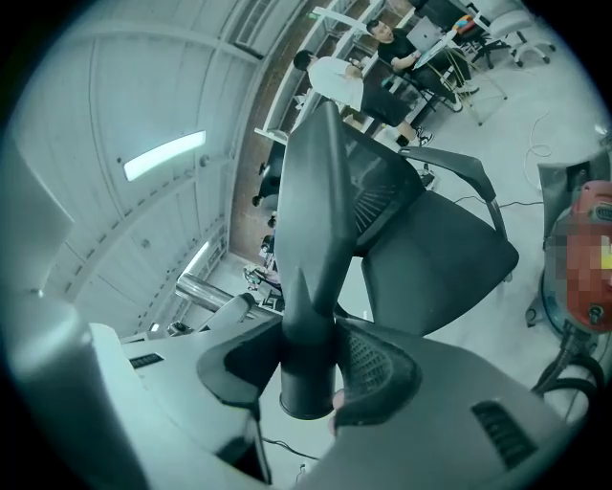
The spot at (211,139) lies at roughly 2.05m from the camera.
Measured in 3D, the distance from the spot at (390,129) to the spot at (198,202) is 3.76m.
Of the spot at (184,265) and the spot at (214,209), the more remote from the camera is the spot at (214,209).
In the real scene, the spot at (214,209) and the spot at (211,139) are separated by 1.99m, point to point.
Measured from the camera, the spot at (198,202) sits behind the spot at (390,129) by 1.20m.
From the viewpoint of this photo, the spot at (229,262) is 5.23m away.
